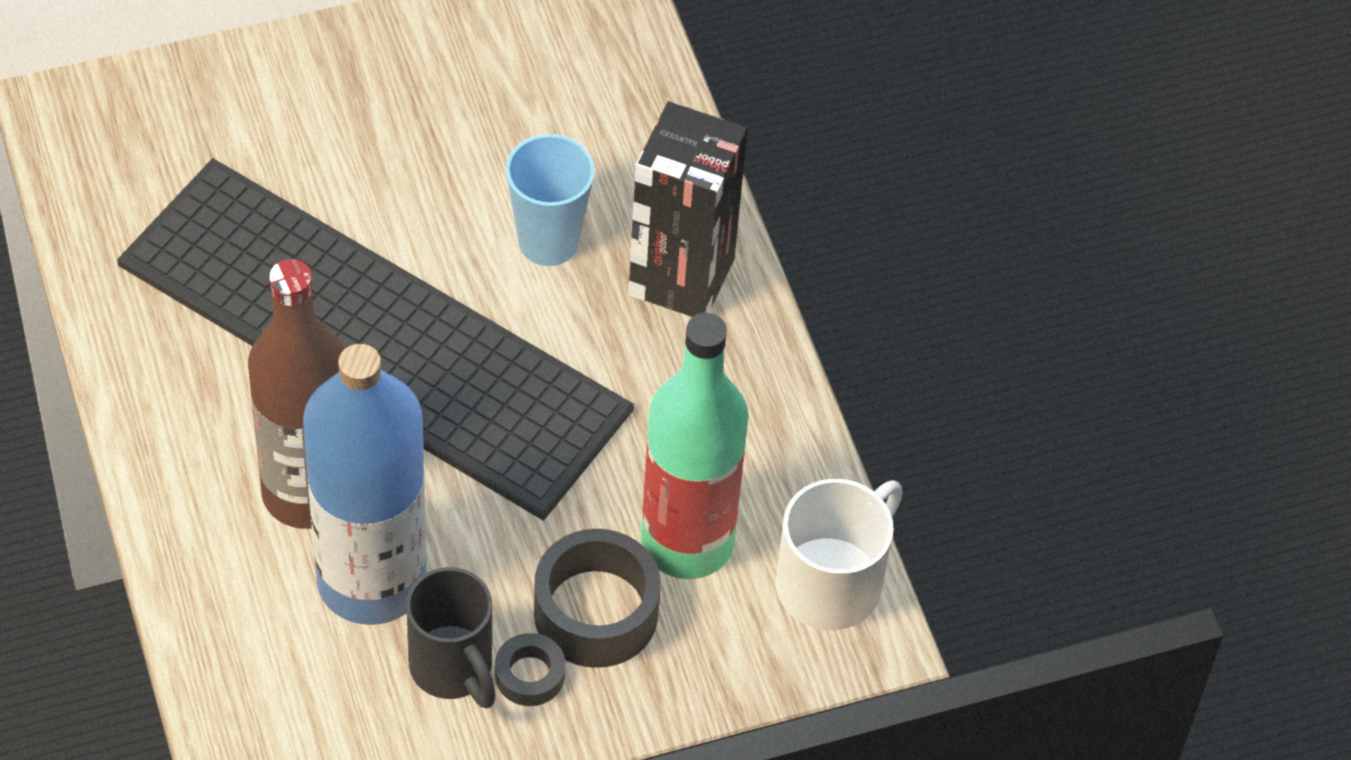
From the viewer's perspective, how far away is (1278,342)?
4062 millimetres

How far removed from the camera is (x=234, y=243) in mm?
2981

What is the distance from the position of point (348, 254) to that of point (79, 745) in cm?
94.9

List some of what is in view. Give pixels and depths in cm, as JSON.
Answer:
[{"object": "mug", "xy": [451, 636], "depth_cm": 280.0}]

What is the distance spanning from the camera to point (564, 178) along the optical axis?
2.985 m

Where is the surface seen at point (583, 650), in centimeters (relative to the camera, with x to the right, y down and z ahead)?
(-7.2, 21.1, 277.3)

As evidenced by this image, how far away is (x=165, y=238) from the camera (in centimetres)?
298.1

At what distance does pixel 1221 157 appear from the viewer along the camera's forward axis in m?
4.204

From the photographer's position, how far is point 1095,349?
4046mm

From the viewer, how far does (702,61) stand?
13.940ft

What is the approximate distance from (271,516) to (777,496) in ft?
1.340

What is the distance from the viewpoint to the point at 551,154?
296.6 cm

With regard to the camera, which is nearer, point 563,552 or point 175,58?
point 563,552

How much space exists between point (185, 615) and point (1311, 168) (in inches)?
72.96

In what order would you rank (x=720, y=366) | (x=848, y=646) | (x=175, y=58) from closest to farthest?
(x=720, y=366) → (x=848, y=646) → (x=175, y=58)

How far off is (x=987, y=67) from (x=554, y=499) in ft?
5.090

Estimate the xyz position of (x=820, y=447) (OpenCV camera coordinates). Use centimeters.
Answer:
(11.9, 5.6, 291.5)

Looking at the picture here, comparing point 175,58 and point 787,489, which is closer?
point 787,489
